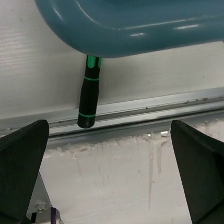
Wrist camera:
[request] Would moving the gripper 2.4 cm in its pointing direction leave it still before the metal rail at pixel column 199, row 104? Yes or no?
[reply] yes
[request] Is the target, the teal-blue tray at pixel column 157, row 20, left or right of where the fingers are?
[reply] right
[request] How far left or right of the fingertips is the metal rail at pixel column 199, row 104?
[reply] 98 mm right
